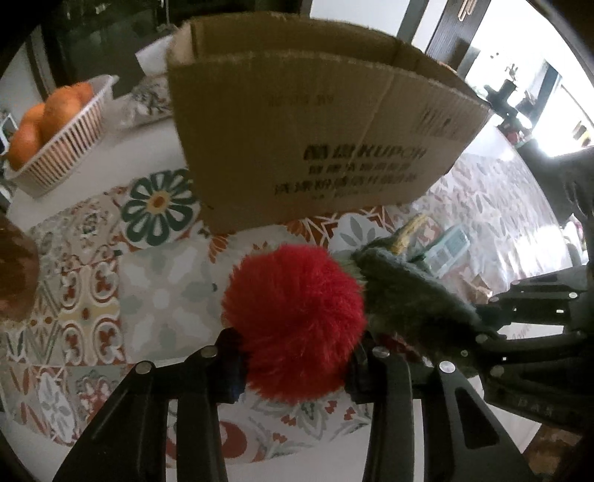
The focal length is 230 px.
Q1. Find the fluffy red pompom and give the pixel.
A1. [293, 315]

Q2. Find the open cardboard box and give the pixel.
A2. [316, 122]

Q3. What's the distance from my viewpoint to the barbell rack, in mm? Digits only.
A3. barbell rack not found

